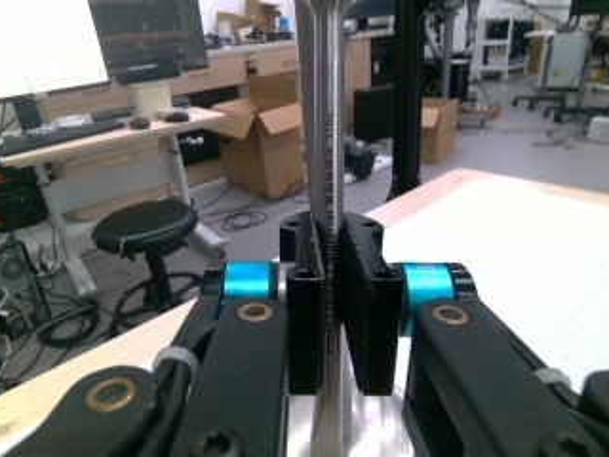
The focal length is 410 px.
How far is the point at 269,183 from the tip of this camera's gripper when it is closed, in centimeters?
242.9

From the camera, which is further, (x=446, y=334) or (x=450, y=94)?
(x=450, y=94)

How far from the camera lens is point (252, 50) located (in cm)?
287.0

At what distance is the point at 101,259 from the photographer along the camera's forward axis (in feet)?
6.688

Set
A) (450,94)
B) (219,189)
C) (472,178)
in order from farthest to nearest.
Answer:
1. (450,94)
2. (219,189)
3. (472,178)

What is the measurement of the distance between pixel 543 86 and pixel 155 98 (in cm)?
420.2

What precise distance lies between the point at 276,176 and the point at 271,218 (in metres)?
0.310

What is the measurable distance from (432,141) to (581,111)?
168.9 centimetres

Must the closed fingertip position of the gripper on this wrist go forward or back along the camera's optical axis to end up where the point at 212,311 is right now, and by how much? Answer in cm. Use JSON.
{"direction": "back", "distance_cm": 3.8}

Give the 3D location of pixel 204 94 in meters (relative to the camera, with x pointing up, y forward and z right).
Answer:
(0.925, 2.816, -0.691)

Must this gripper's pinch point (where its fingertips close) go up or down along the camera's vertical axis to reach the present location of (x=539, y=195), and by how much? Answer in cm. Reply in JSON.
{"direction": "up", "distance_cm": 6.3}

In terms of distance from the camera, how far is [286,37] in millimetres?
3174

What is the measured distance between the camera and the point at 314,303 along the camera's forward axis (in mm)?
80

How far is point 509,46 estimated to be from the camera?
4.583 m

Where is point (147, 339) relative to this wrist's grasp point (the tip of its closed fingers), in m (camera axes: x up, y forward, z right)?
(-0.113, 0.326, -0.175)

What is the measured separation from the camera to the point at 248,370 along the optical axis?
5.6 centimetres

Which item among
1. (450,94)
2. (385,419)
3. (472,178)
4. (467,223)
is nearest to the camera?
(385,419)

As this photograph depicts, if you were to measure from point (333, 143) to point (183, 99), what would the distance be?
6.520 feet

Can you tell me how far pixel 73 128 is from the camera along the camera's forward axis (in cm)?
154.9

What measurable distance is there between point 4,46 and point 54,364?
112.7 cm

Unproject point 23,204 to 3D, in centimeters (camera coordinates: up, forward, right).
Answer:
(14.6, 244.2, -171.8)

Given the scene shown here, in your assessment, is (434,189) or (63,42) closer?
(434,189)

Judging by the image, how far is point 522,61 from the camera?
472.8 centimetres

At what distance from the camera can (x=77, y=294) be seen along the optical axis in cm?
174.1

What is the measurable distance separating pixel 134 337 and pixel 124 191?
5.722 ft

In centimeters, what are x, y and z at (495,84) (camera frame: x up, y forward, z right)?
(168.1, 489.9, 223.0)

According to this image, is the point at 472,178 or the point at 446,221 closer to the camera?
the point at 446,221
